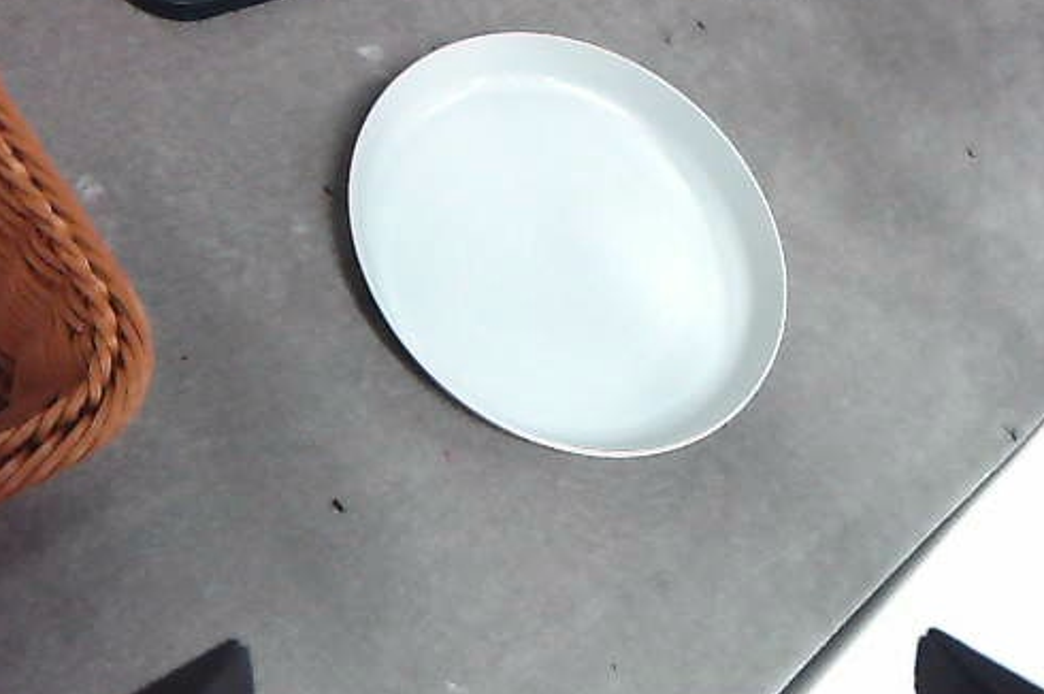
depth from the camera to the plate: 400 mm
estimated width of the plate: 189 mm
